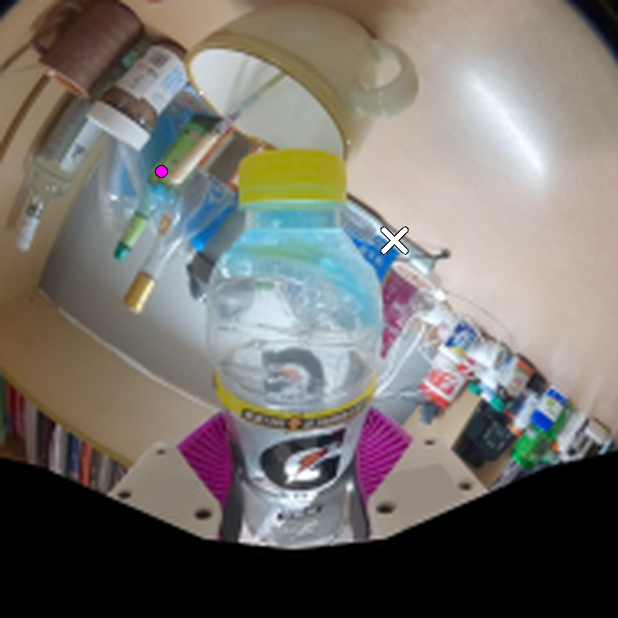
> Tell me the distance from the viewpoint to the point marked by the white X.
37.9 cm
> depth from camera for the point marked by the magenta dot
32.2 cm
